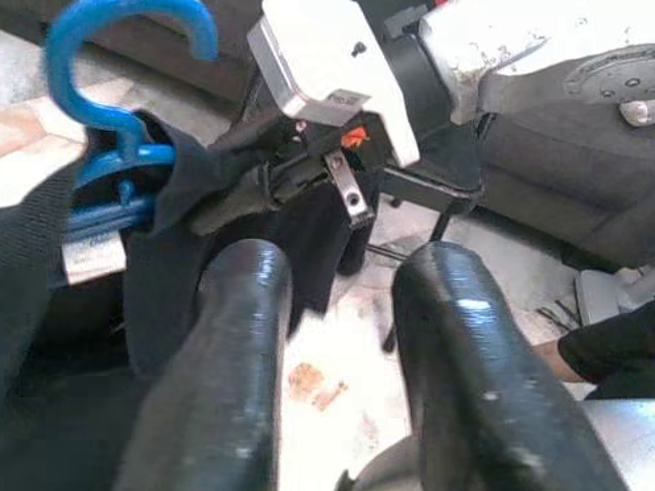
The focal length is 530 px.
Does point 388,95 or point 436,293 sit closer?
point 436,293

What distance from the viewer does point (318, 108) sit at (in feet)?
0.764

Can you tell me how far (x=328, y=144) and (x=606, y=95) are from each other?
14.4cm

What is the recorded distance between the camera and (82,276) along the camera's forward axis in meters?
0.231

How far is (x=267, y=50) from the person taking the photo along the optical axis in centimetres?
22.4

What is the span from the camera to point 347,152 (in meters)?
0.271

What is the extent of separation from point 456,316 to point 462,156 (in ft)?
2.650

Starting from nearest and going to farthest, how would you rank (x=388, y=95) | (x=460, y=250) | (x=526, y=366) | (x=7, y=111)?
(x=526, y=366) → (x=460, y=250) → (x=388, y=95) → (x=7, y=111)

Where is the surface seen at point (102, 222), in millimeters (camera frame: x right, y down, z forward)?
(-100, -10, 230)

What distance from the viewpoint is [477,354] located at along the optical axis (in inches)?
2.76

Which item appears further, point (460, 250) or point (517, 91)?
point (517, 91)

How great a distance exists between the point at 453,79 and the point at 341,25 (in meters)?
0.066

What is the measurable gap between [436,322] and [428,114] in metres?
0.209

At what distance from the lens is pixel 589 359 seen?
80.7 cm

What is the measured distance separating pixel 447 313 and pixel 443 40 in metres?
0.216

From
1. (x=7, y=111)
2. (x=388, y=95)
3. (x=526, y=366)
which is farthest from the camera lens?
(x=7, y=111)

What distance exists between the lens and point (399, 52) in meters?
0.259

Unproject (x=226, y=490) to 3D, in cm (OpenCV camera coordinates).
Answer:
(-1.4, 3.4, 7.2)

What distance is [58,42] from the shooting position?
0.147 m

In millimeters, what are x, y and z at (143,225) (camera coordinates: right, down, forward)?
(-90, -10, 254)

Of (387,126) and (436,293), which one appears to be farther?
(387,126)

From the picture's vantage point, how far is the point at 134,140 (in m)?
0.204

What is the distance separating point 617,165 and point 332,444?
2.600 feet
